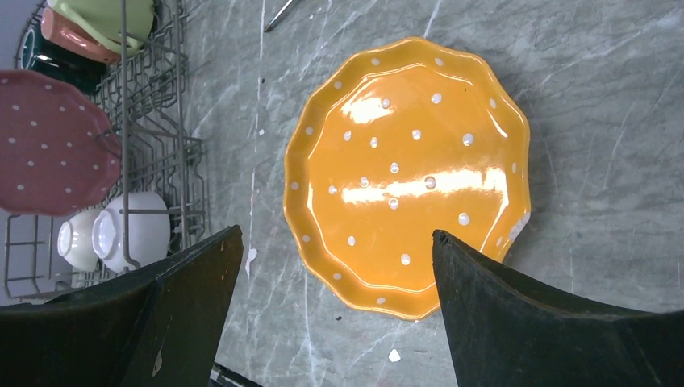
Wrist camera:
Roughly how much farther back than the point at (x=563, y=298) is the point at (x=339, y=58)?
23.1 cm

If I drew a straight line from the point at (x=638, y=141) to the point at (x=339, y=58), how long would it be?
22.4 cm

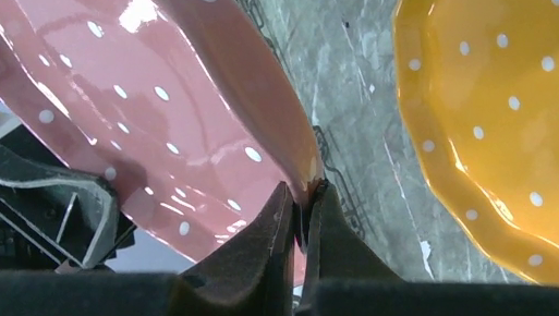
Roughly how much farther back than the point at (x=288, y=223) is the point at (x=254, y=180)?
5.4 cm

If I drew a straight line from the point at (x=254, y=180) to the point at (x=315, y=240), how long would it be?
6.7 cm

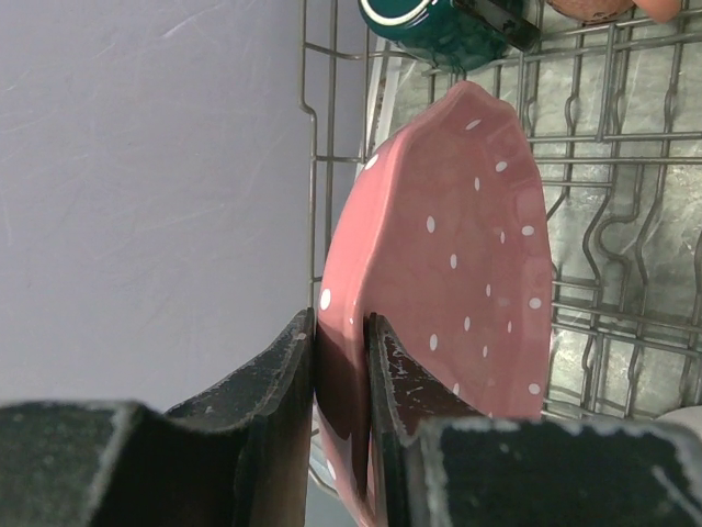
Roughly how much farther back than the point at (x=355, y=474) is the point at (x=193, y=369)?
31.9 cm

If I drew a straight line from the point at (x=78, y=507) to the point at (x=55, y=68), how long would it be?
32.9 cm

